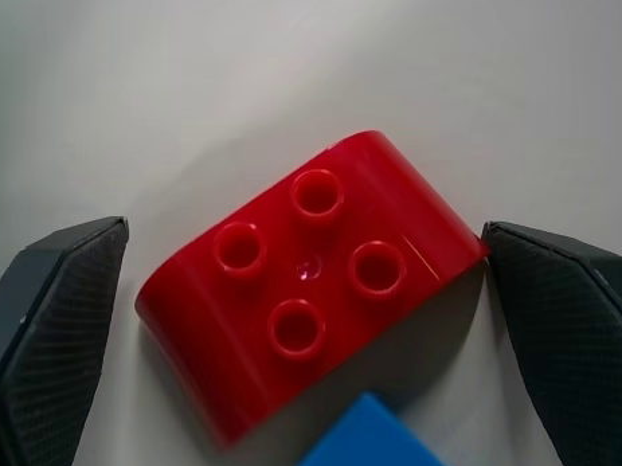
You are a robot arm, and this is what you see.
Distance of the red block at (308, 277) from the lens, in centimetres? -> 9.0 centimetres
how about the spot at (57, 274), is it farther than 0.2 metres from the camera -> No
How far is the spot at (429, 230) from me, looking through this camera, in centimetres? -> 9.3 centimetres
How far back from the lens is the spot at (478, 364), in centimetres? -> 10.2 centimetres
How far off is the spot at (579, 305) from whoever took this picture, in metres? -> 0.076 metres
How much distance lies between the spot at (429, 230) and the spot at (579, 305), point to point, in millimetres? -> 26 millimetres
